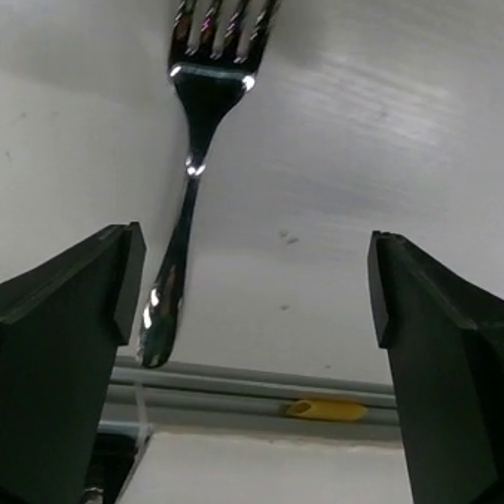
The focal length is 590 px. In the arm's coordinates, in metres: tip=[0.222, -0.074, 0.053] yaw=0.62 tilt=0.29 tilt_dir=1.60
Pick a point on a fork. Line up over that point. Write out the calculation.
Fork: pixel (210, 75)
Where the gripper would land: (233, 143)
Error right in the image ≈ -0.006 m
Error up in the image ≈ 0.026 m
Image right, in the arm's axes = (cos(yaw), sin(yaw)) = (cos(0.62), sin(0.62)) = (0.814, 0.581)
Image up, in the arm's axes = (-sin(yaw), cos(yaw)) = (-0.581, 0.814)
Move = error right × image right + error up × image up = -0.006 × (0.814, 0.581) + 0.026 × (-0.581, 0.814) = (-0.020, 0.018) m
Goal = tip + move = (0.222, -0.074) + (-0.020, 0.018) = (0.202, -0.056) m
Distance to move = √((-0.020)² + 0.018²) = 0.027 m
Lined up already (within 0.02 m)? 0.027 ≥ 0.02, so no
